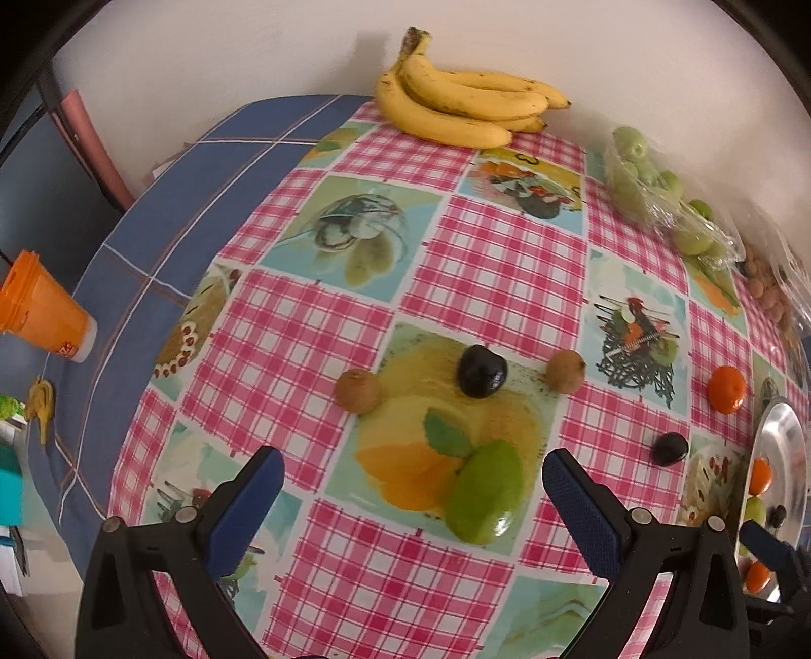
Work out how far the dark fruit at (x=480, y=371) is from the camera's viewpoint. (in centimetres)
Around 16.5 cm.
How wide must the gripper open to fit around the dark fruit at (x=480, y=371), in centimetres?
Around 2.7 cm.
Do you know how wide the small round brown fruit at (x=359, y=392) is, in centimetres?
Around 2.6 cm.
